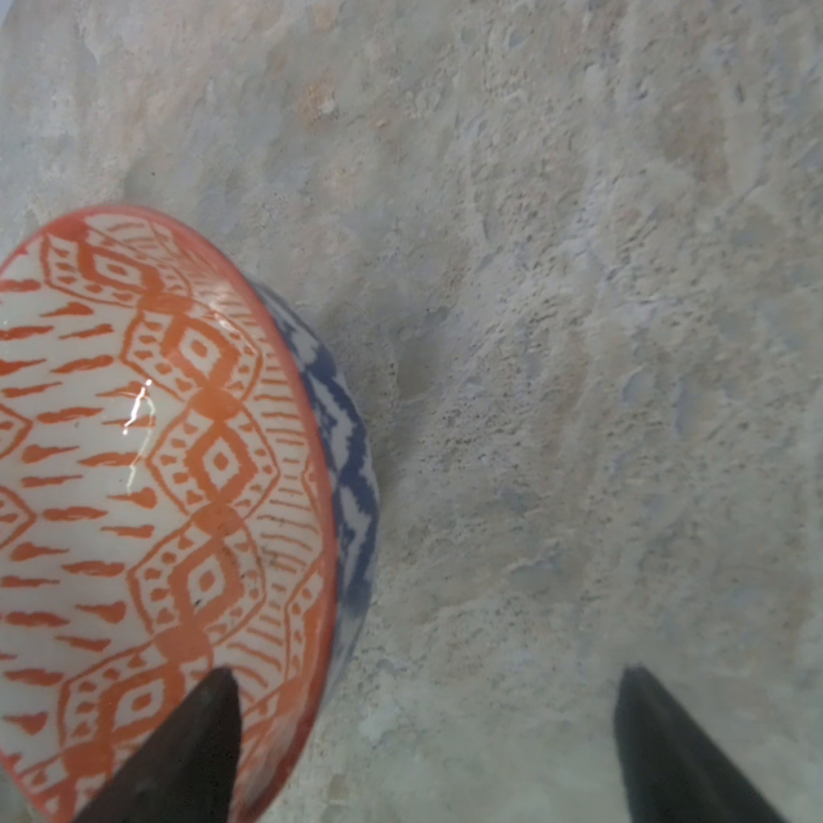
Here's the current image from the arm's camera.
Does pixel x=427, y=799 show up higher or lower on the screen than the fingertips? In the frame, pixel x=427, y=799 appears lower than the fingertips.
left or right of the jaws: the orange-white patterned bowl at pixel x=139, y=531 Left, I think.
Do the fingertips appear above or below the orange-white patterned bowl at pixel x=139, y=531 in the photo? The fingertips appear below the orange-white patterned bowl at pixel x=139, y=531 in the photo.
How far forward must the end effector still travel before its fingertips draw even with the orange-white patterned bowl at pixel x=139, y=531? The orange-white patterned bowl at pixel x=139, y=531 is 62 mm ahead.
